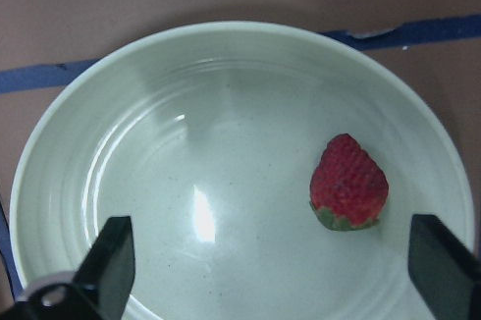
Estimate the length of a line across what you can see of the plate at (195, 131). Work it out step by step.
Physical size ≈ 18.3 cm
Opposite edges: (13, 186), (468, 186)
Size in the image = 468 - 13 = 455 px
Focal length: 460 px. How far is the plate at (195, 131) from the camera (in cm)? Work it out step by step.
Depth = focal length × physical size / size in the image = 460 × 18.3 / 455 = 18.5 cm
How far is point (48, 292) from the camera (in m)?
0.098
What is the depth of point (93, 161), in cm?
20.2
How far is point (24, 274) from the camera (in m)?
0.202
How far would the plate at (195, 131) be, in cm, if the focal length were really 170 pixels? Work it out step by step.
Depth = focal length × physical size / size in the image = 170 × 18.3 / 455 = 6.8 cm
